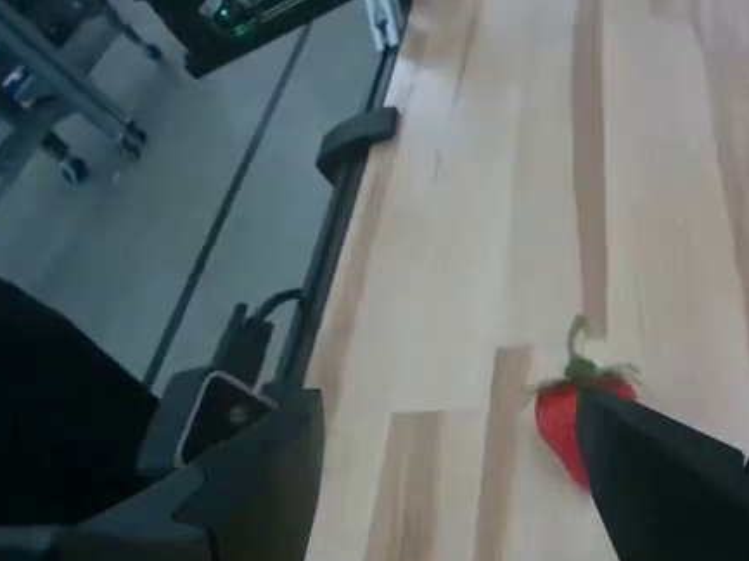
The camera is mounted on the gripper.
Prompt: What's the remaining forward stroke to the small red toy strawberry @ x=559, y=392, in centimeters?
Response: 6 centimeters

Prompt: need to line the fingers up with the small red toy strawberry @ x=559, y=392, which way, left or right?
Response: right

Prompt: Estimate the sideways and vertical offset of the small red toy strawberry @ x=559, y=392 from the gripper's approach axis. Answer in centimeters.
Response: 4 centimeters to the right, 3 centimeters down

